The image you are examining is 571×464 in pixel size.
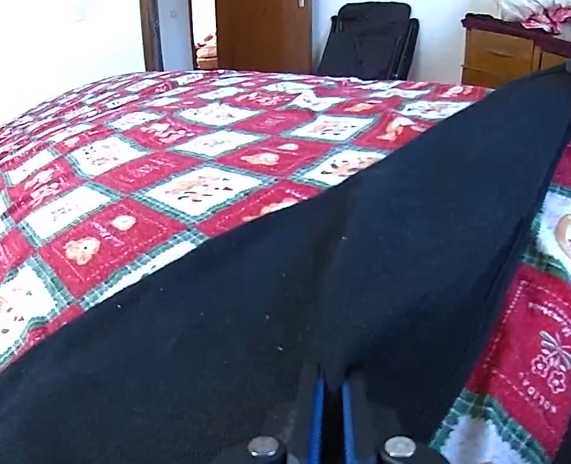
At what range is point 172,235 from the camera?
0.255 m

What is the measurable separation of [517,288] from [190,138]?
1.359ft

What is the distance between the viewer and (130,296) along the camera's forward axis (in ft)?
0.585

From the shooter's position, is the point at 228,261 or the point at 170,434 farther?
the point at 228,261

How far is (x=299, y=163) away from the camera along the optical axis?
347mm

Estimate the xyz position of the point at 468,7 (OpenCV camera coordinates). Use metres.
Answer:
(0.962, -1.316, 1.631)

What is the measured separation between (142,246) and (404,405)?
197 mm

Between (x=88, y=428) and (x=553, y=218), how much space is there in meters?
0.299

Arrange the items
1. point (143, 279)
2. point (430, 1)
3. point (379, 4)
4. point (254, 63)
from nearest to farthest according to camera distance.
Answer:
point (143, 279)
point (430, 1)
point (379, 4)
point (254, 63)

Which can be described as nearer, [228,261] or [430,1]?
[228,261]

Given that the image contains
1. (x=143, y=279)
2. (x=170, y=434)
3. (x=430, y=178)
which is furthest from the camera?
(x=430, y=178)

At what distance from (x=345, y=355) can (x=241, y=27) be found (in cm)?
305.1

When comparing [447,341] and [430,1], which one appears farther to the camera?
[430,1]

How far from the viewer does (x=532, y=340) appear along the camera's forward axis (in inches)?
6.33

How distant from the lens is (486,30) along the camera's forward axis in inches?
47.38

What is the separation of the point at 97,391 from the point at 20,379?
4.6cm

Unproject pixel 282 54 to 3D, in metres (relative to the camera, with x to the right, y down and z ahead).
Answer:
(-0.053, -1.322, 2.532)

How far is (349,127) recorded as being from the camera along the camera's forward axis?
42.8cm

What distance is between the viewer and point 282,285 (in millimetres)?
180

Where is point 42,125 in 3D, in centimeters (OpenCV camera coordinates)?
(-62.7, -29.0, 77.7)

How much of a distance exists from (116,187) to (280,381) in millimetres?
287

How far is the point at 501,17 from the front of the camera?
1.237 m

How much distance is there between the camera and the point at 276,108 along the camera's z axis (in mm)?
556
